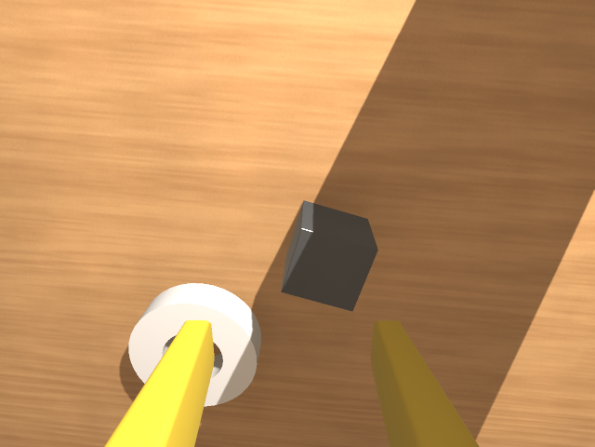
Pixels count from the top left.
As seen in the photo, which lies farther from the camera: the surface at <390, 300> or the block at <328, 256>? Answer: the surface at <390, 300>
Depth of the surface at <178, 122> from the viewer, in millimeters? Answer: 181 mm
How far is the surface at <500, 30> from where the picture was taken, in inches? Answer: 6.4 in
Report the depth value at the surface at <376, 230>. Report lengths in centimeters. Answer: 19.7 cm
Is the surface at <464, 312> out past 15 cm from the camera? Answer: yes
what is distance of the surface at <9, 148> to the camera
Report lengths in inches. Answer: 7.4 in
